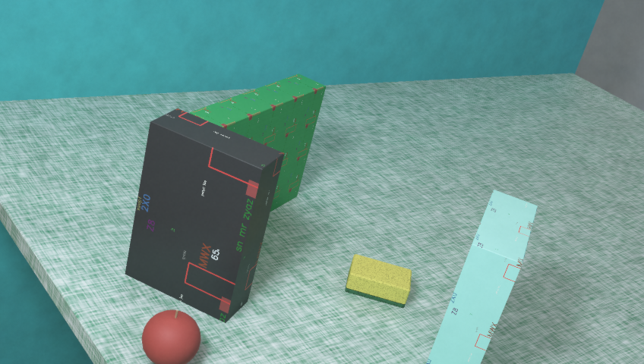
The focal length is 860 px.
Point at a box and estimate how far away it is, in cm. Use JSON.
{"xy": [484, 281], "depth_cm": 100.0}
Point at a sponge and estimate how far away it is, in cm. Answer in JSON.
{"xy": [379, 280], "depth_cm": 122.0}
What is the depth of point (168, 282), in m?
1.119
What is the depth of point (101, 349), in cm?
100.5
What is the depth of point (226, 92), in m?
1.776
